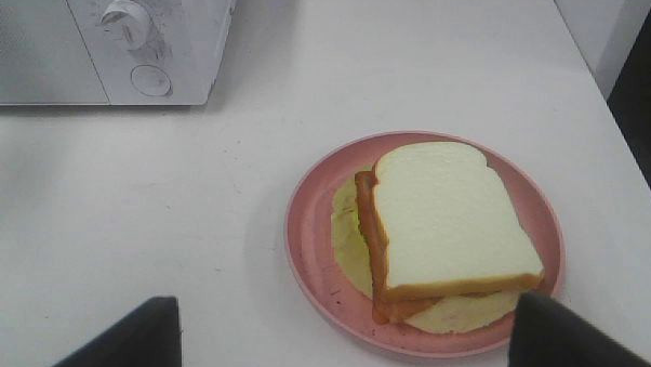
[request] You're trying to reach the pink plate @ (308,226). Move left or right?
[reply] Left
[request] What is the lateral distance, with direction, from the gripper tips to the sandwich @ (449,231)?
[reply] Right by 0.077 m
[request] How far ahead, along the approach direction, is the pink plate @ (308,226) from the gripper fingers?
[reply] 0.294 m
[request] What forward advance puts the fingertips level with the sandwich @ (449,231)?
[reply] 0.241 m
